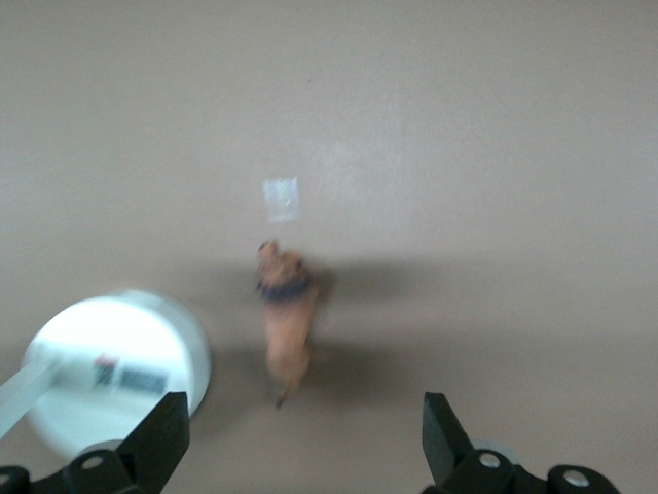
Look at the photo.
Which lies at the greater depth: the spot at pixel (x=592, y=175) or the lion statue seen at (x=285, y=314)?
the spot at pixel (x=592, y=175)
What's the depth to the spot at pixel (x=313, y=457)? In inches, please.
around 12.2 in
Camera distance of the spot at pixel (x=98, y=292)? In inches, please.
around 11.9 in
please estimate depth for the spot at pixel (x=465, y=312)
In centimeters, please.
around 29.8 cm
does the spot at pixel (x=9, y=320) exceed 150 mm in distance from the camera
yes
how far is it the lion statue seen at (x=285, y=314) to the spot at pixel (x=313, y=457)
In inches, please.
around 5.6 in
